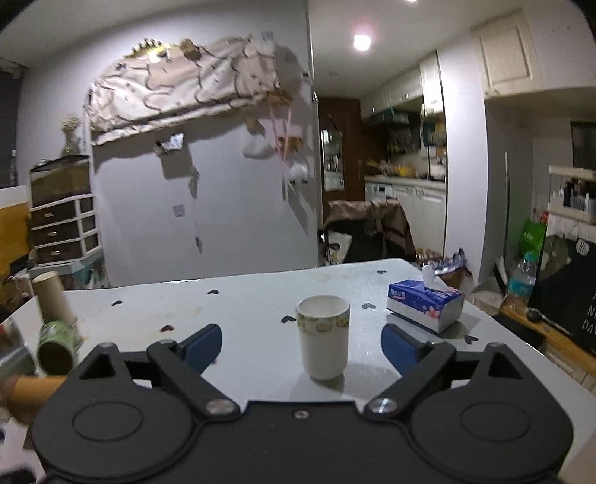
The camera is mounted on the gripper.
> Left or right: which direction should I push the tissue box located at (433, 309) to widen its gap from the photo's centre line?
right
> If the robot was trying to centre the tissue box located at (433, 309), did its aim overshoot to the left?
yes
